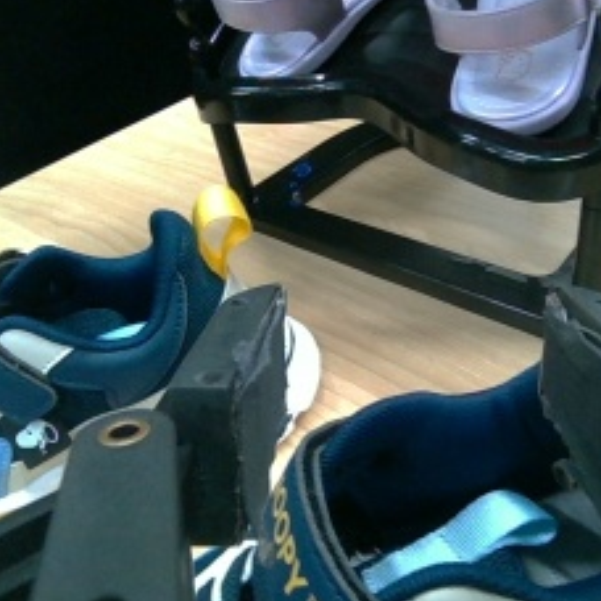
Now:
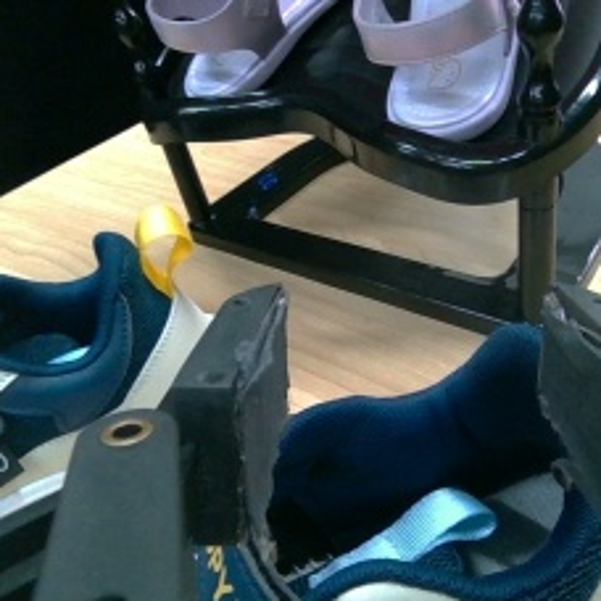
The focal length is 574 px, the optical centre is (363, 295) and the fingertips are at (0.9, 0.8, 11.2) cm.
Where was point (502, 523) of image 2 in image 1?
[562, 530]
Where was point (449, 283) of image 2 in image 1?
[495, 279]
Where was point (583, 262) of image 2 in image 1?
out of view
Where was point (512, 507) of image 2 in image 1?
[566, 513]
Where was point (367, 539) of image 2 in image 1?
[420, 536]
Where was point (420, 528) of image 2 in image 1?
[476, 530]
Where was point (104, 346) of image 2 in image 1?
[158, 325]
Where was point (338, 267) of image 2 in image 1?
[383, 257]
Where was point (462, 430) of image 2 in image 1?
[526, 432]
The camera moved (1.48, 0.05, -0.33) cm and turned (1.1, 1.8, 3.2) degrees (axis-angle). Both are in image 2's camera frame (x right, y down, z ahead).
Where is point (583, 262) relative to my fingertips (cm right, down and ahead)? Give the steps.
In image 1: out of view, so can't triangulate
Estimated depth: about 30.5 cm
Right of the camera = (x - centre x) * depth / focal length = (583 - 363) * 30.5 / 574 = 11.7 cm
Down from the camera = (y - centre y) * depth / focal length = (262 - 295) * 30.5 / 574 = -1.8 cm
From the fingertips = (right, down, depth) - fingertips = (11.7, -1.8, 30.5) - (0.9, 0.8, 11.2) = (10.8, -2.6, 19.3) cm
Between the fingers? no
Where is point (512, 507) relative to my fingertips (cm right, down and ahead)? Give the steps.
In image 1: (566, 513)
Lens distortion: small
Without the rotation = (566, 513) rotated by (-1.1, -1.8, -3.2) degrees = (559, 512)
Shift in x = 559 - 512 = 47 px
Pixels from centre = 559 - 363 = 196 px
Depth = (focal length * move right - pixels from centre * move ahead) / shift = (574 * 1.48 - 196 * (-0.33)) / 47 = (849.52 - (-64.68)) / 47 = 914.2 / 47 = 19.5 cm
Right of the camera = (x - centre x) * depth / focal length = (512 - 363) * 19.5 / 574 = 5.1 cm
Down from the camera = (y - centre y) * depth / focal length = (507 - 295) * 19.5 / 574 = 7.2 cm
From the fingertips = (right, down, depth) - fingertips = (5.1, 7.2, 19.5) - (0.9, 0.8, 11.2) = (4.2, 6.4, 8.3) cm
Between the fingers? no
